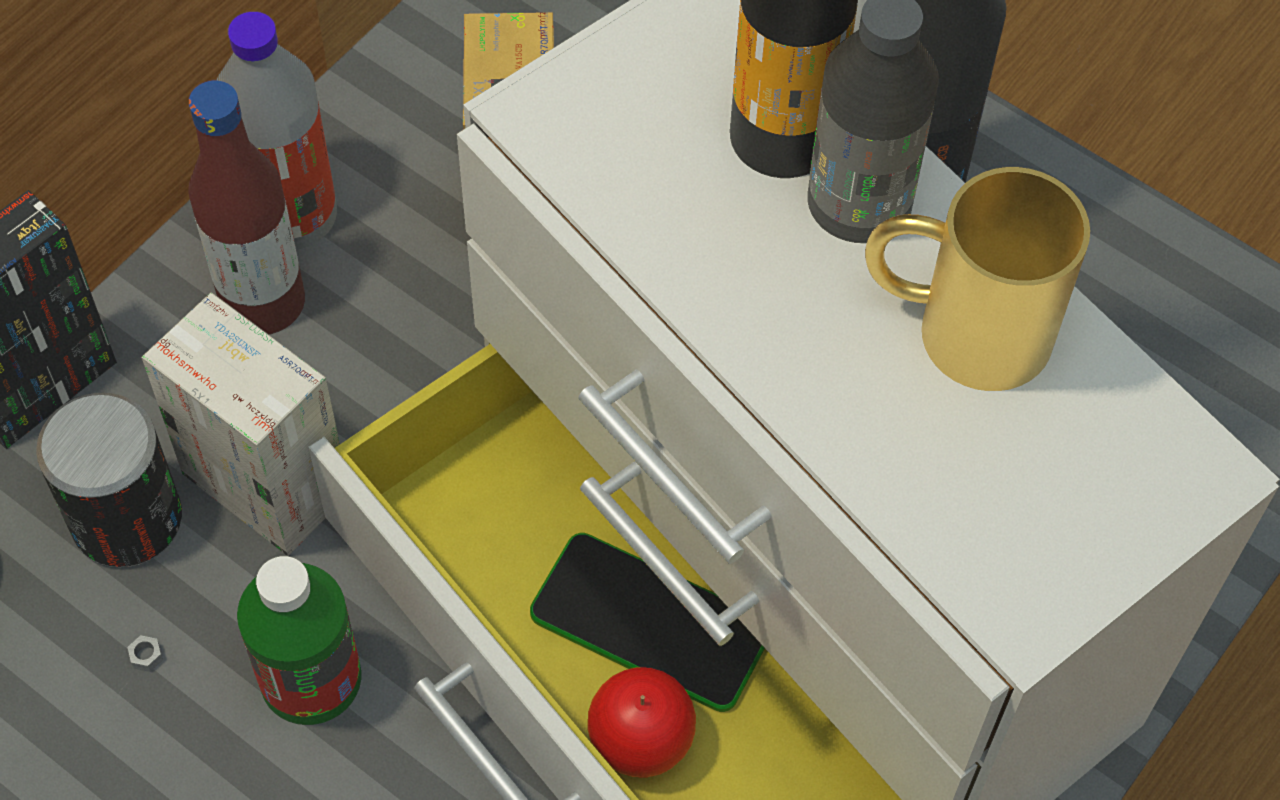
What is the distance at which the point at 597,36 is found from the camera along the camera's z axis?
1.290m

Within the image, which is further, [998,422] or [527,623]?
[527,623]

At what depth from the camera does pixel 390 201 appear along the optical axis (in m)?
1.633

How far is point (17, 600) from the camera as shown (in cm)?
147.4

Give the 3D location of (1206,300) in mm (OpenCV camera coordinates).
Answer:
(402, -71, 1602)

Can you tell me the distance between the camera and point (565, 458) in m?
1.522

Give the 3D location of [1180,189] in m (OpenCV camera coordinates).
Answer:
(0.586, -0.228, 2.449)

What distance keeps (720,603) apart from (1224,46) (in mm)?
1352

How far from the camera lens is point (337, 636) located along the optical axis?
1355 millimetres

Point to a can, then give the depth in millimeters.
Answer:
[110, 479], 1395 millimeters

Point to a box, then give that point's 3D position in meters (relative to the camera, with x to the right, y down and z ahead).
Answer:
(243,419), at (-0.240, 0.012, 1.365)

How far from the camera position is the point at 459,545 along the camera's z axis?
1.489 meters

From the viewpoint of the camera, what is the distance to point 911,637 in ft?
3.741

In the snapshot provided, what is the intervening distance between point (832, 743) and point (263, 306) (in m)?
0.487

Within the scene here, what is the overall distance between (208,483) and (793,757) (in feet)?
1.393

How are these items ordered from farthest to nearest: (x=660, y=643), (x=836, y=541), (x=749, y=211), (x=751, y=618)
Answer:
(x=660, y=643)
(x=751, y=618)
(x=749, y=211)
(x=836, y=541)

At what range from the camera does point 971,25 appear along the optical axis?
1.403m

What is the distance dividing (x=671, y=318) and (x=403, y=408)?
30.5cm

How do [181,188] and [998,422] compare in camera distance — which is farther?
[181,188]
